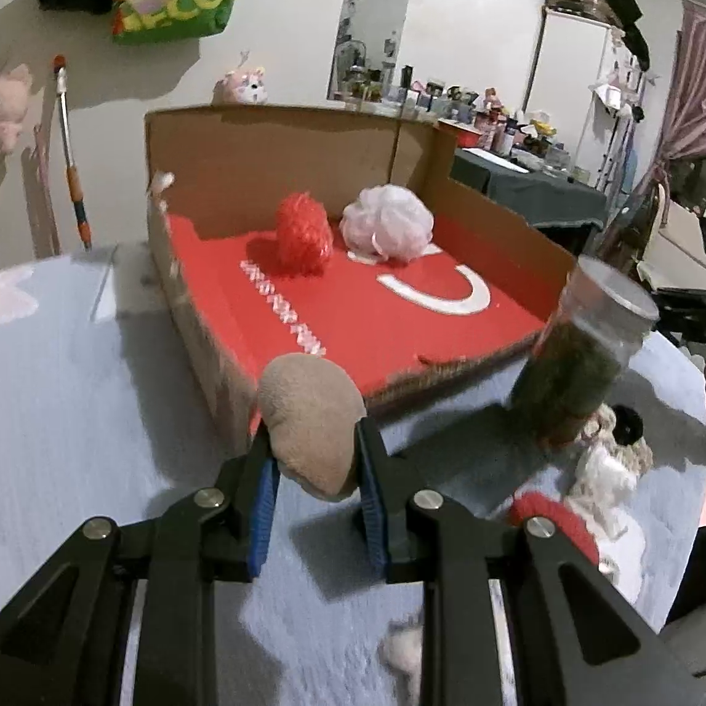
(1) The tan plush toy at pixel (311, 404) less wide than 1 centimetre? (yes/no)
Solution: No
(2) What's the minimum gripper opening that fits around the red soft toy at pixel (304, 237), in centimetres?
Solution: ~5.0 centimetres
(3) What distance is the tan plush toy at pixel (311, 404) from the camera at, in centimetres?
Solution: ~11.0 centimetres
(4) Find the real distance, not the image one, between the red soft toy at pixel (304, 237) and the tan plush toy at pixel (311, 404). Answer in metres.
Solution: ~0.223 metres
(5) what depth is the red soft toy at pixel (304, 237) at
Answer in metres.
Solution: ~0.308 metres
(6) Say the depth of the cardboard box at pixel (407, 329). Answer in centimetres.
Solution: ~29.3 centimetres
